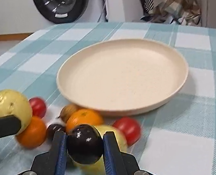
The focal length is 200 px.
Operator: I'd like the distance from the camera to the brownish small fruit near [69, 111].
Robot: 23.4 cm
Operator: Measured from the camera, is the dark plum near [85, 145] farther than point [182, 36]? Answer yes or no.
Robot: no
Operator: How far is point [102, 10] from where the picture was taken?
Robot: 128.4 cm
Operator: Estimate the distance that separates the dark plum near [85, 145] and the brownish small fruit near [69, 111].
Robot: 12.8 cm
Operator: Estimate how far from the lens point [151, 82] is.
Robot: 29.2 cm
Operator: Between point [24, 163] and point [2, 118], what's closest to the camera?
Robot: point [2, 118]
